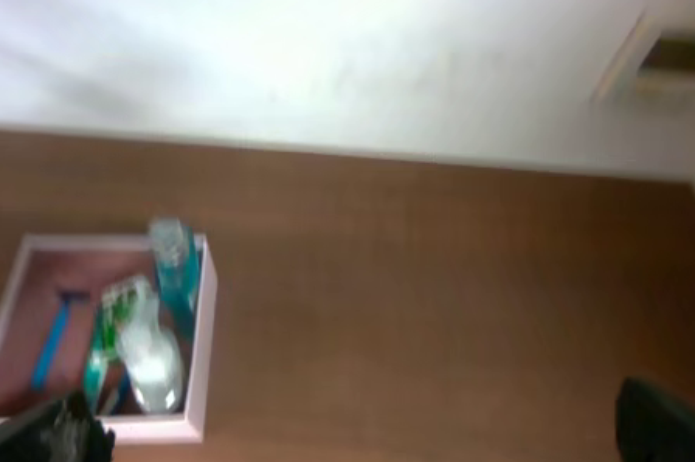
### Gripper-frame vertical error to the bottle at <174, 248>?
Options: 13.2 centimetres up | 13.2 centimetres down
13.2 centimetres down

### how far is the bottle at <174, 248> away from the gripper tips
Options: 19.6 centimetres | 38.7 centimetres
38.7 centimetres

